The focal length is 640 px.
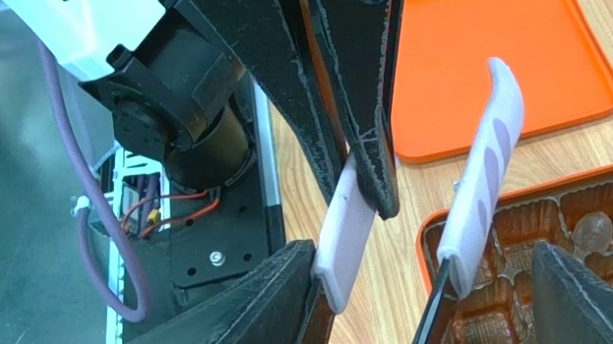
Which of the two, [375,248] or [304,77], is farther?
[375,248]

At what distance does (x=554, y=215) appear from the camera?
0.38m

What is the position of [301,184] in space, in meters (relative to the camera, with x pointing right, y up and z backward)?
(-0.001, -0.009, -0.492)

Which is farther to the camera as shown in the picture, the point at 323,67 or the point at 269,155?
the point at 269,155

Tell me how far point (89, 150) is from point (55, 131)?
42 mm

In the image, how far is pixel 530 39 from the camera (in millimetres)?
507

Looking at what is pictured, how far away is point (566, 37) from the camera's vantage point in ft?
1.64

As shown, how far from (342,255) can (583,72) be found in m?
0.40

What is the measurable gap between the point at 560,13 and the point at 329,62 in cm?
43.8

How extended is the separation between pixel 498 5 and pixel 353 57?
17.36 inches

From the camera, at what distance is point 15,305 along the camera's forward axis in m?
0.49

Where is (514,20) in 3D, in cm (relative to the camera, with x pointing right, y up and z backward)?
(17.7, 13.0, -52.2)

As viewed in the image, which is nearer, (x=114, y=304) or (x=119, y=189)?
(x=114, y=304)

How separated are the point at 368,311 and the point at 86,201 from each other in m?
0.24

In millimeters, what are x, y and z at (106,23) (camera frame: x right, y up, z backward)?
(-106, 81, -374)

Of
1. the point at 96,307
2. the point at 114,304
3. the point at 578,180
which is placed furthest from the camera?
the point at 96,307

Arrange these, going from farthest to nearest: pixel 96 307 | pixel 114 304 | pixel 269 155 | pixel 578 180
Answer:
pixel 269 155 → pixel 96 307 → pixel 114 304 → pixel 578 180

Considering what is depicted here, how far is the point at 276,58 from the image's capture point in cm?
14.3

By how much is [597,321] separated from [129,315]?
0.38 meters

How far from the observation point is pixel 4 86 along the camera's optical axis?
62.9cm

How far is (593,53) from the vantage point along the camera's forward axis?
483 mm

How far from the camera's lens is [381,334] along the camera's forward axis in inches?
16.17

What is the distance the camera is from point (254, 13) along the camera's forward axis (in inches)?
5.23
